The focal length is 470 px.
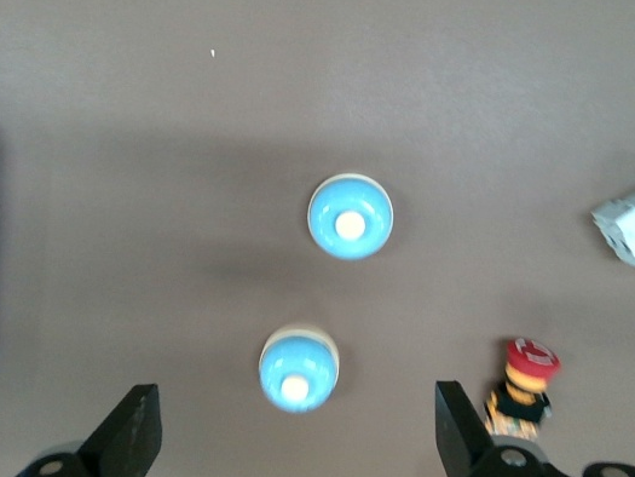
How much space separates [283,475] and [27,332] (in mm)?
251

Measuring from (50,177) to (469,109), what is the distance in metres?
0.327

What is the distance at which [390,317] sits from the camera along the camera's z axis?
1.214 feet

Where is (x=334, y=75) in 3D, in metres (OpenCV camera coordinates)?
(0.012, -0.118, 0.333)

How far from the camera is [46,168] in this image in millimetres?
371

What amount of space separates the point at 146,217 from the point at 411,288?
0.215 m

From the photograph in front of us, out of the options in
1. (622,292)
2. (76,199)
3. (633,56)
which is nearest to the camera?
(633,56)

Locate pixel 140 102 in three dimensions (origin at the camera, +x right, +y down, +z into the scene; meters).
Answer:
(-0.133, -0.103, 0.351)

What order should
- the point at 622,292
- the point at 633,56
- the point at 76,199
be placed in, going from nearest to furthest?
the point at 633,56, the point at 622,292, the point at 76,199

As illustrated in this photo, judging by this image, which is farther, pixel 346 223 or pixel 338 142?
pixel 338 142

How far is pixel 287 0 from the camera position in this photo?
32.5 cm

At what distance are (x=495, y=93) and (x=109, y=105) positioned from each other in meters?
0.286

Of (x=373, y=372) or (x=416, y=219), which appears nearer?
(x=416, y=219)

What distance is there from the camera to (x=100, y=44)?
345mm

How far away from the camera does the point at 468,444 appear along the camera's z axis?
11.5cm

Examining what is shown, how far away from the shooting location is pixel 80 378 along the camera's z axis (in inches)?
16.13

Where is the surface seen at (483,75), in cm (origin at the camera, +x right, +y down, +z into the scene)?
(11.7, -11.5, 32.3)

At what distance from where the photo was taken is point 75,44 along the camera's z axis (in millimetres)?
347

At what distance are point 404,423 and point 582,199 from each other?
0.224 metres

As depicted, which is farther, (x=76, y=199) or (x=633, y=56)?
(x=76, y=199)

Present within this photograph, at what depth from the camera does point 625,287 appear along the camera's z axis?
34.6 cm

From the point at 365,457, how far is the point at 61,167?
34.3cm

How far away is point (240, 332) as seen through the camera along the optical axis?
38.6 cm
